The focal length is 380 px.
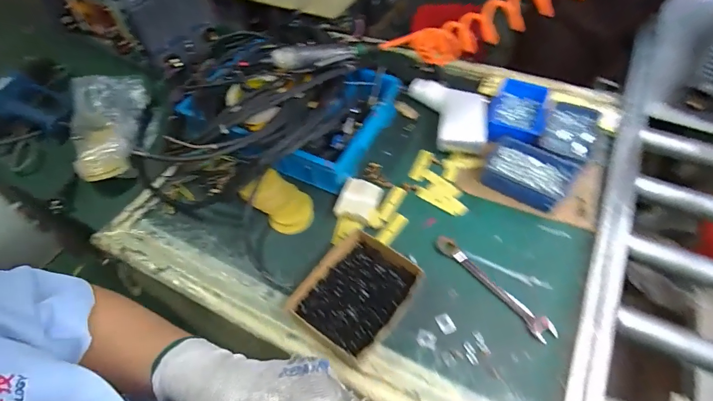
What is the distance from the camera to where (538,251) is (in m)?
0.634

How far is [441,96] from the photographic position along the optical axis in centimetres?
81.4

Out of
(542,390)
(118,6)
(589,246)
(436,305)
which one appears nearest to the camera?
(542,390)

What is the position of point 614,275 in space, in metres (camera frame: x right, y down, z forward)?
(0.426, 0.124, 0.632)

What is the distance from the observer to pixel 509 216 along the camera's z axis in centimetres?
67.3

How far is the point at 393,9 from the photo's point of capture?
2262 mm

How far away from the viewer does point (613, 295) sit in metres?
0.613

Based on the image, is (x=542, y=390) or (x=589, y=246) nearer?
(x=542, y=390)

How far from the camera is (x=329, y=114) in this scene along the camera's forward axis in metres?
0.715

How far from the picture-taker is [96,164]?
2.451ft

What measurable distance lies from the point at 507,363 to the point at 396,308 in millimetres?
168

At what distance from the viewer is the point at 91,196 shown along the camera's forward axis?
0.760 meters

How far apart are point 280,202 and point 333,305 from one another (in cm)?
23.0

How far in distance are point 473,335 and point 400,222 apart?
0.721 feet

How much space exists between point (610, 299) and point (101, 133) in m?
0.995

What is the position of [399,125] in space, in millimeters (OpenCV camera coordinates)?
(93, -160, 819)

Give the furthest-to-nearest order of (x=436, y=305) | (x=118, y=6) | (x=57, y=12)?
1. (x=57, y=12)
2. (x=118, y=6)
3. (x=436, y=305)

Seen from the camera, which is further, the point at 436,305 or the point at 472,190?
the point at 472,190

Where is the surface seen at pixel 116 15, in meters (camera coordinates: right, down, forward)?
(-0.630, -0.487, 1.007)

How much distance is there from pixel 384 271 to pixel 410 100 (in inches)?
16.38

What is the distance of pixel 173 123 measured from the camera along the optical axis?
81.2 centimetres

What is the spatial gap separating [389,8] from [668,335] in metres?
2.155

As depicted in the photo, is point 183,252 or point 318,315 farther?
point 183,252
